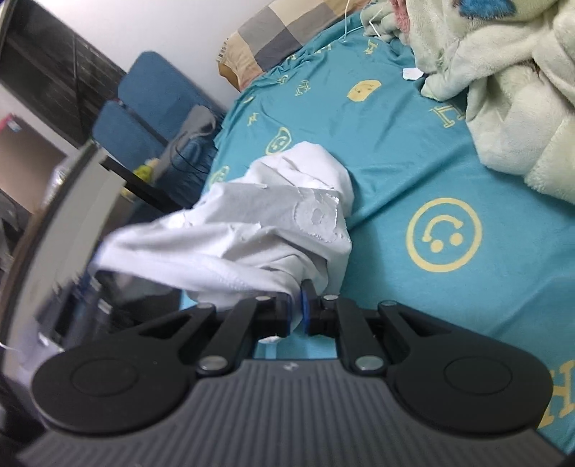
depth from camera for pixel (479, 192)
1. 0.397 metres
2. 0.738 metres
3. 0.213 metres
3

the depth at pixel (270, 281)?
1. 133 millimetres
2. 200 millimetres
1

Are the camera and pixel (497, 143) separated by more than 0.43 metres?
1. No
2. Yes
1

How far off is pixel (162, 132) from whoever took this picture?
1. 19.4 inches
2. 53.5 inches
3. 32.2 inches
2

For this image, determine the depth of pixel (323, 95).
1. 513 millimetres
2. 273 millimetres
1

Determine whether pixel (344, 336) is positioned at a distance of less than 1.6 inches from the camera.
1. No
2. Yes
1

